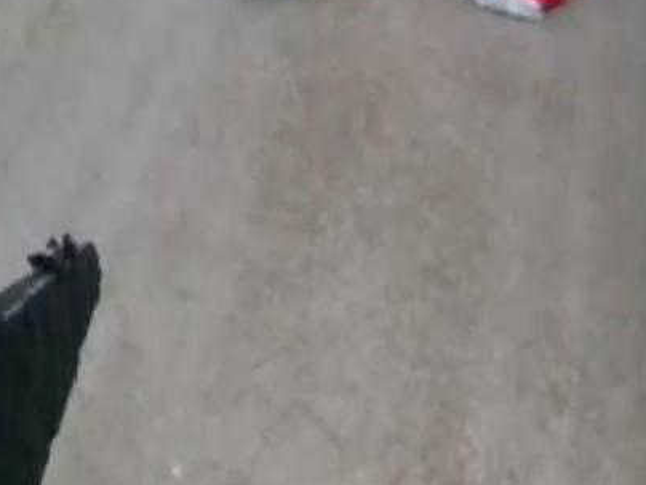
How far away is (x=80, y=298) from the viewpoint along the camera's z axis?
11.4 cm

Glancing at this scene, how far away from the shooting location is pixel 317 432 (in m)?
0.507

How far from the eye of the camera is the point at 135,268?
0.570 meters

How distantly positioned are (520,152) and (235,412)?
1.019 ft

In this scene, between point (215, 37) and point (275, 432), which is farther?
point (215, 37)

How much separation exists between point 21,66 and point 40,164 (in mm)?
97

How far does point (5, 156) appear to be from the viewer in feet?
2.035

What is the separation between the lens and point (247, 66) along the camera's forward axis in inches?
27.69

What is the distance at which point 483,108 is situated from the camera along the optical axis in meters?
0.698

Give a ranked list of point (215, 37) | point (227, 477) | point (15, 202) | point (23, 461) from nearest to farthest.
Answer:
point (23, 461)
point (227, 477)
point (15, 202)
point (215, 37)

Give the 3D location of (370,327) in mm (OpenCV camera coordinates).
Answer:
(34, 46, 557)

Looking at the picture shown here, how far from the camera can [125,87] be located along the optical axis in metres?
0.674

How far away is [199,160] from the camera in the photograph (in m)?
0.634

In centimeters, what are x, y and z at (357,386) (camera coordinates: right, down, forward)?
(2.4, 7.4, 52.9)

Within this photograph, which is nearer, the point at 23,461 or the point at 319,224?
the point at 23,461

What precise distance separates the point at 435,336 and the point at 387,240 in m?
0.076

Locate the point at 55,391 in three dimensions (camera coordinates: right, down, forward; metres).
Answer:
(-0.035, 0.015, 0.103)

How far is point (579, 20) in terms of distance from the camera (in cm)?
78.9

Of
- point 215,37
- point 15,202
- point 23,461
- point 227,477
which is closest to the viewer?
point 23,461

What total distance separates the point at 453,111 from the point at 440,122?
0.060ft

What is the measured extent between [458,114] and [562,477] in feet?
0.912

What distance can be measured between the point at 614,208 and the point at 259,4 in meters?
0.355

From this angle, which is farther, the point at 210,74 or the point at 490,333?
the point at 210,74
